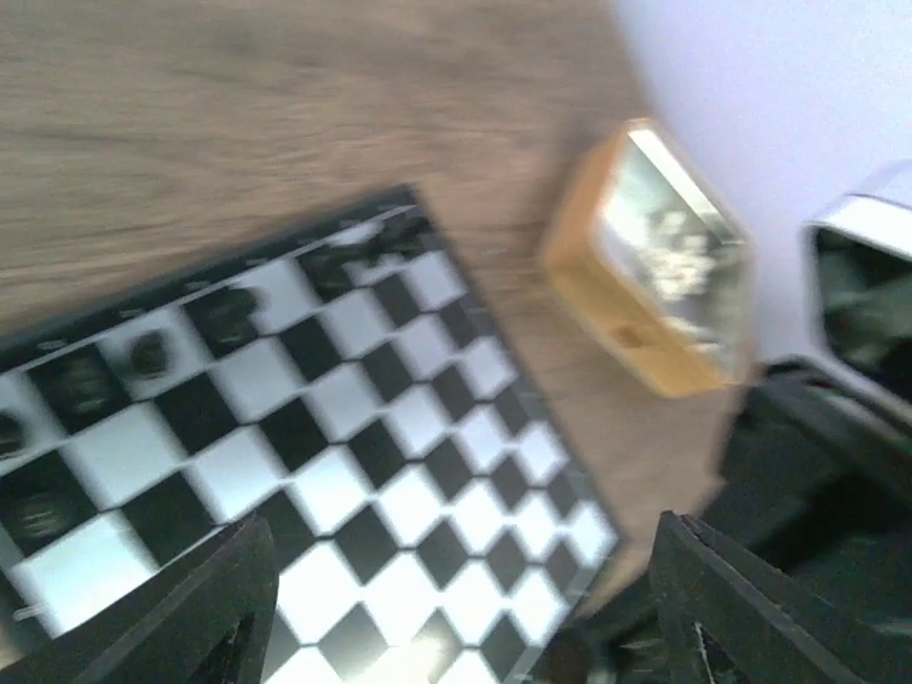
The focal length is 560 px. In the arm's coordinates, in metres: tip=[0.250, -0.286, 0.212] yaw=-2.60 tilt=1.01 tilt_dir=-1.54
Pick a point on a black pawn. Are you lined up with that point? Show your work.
Black pawn: pixel (150, 359)
Where the gripper would land if it went straight down: (199, 568)
Error right in the picture ~ -0.034 m
Error up in the picture ~ 0.082 m
Picture right, in the arm's axes = (cos(yaw), sin(yaw)) = (cos(-2.60), sin(-2.60)) = (-0.857, -0.516)
Picture up, in the arm's axes = (-sin(yaw), cos(yaw)) = (0.516, -0.857)
Move = error right * picture right + error up * picture up = -0.034 * (-0.857, -0.516) + 0.082 * (0.516, -0.857) = (0.071, -0.053) m
Goal = tip + move = (0.250, -0.286) + (0.071, -0.053) = (0.321, -0.339) m
Distance to move = sqrt(0.071**2 + (-0.053)**2) = 0.089 m
Lined up (within 0.02 m)? 0.089 >= 0.02, so no
